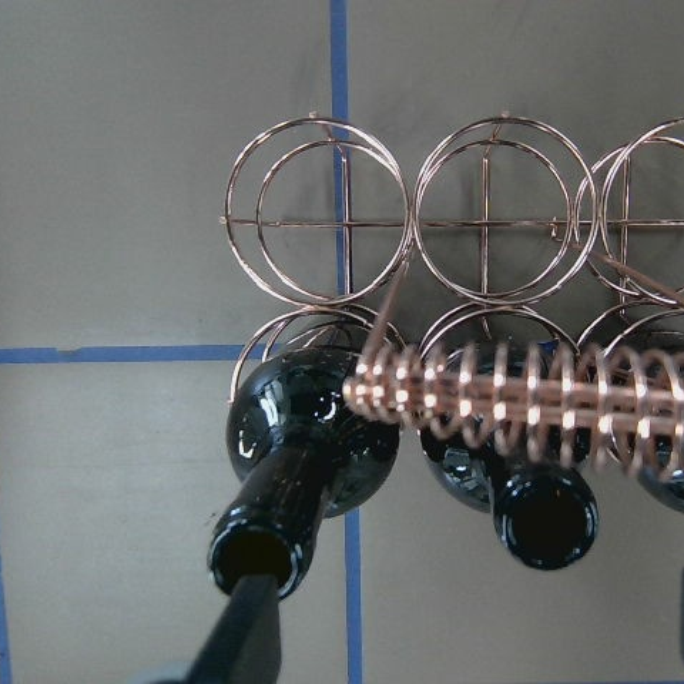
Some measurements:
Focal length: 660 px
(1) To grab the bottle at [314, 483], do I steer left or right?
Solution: left
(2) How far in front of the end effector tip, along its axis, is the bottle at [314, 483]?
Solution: approximately 47 millimetres
